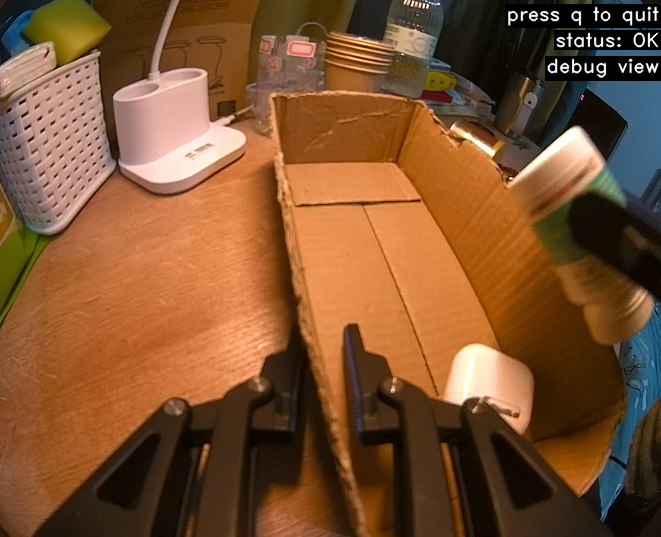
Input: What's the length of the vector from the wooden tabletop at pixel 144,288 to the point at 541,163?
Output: 18.6 centimeters.
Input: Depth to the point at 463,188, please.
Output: 16.7 centimeters.
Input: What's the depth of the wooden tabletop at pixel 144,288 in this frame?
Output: 12.7 centimeters.
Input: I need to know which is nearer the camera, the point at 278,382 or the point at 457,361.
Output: The point at 278,382.
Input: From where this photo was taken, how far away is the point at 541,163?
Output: 6.3 centimeters.
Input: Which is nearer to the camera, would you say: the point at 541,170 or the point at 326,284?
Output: The point at 541,170.
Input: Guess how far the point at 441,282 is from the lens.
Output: 16.6 centimeters.
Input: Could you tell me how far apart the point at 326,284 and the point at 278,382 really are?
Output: 7.7 centimeters.
